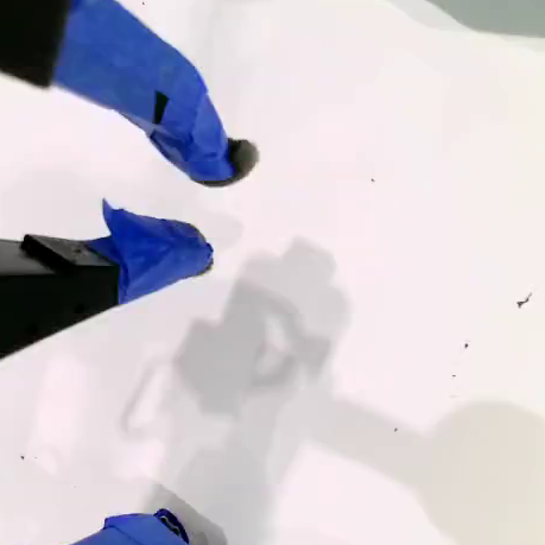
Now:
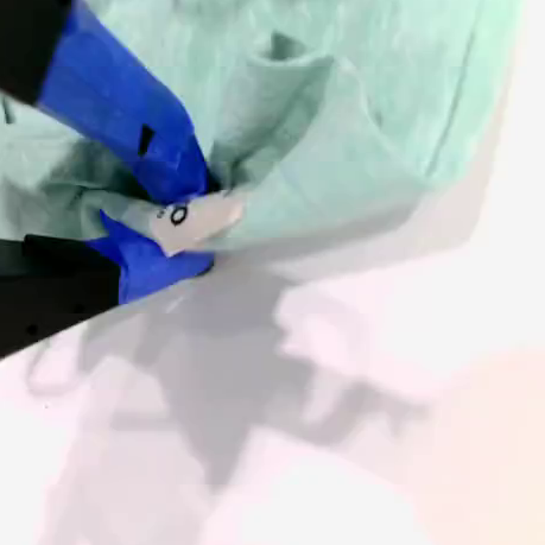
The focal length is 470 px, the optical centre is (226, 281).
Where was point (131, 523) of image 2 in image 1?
[389, 400]
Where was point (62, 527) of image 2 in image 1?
[297, 401]
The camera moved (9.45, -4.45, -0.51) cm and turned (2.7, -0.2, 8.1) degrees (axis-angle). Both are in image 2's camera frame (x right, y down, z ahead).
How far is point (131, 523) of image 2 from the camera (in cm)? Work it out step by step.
Match in image 1: (389, 400)
Lens distortion: small
Without the rotation = (389, 400) rotated by (-2.7, 0.2, -8.1) degrees = (410, 399)
Disparity in x = 410 - 131 = 279 px
Pixels from centre = 410 - 226 = 184 px
Depth = (focal length * move right - pixels from centre * move ahead) / disparity = (470 * 9.45 - 184 * (-0.51)) / 279 = (4441.5 - (-93.84)) / 279 = 4535.34 / 279 = 16.3 cm
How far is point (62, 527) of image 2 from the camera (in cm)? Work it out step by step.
Match in image 1: (297, 401)
Lens distortion: small
Without the rotation = (297, 401) rotated by (-2.7, 0.2, -8.1) degrees = (318, 413)
Disparity in x = 318 - 62 = 256 px
Pixels from centre = 318 - 226 = 92 px
Depth = (focal length * move right - pixels from centre * move ahead) / disparity = (470 * 9.45 - 92 * (-0.51)) / 256 = (4441.5 - (-46.92)) / 256 = 4488.42 / 256 = 17.5 cm
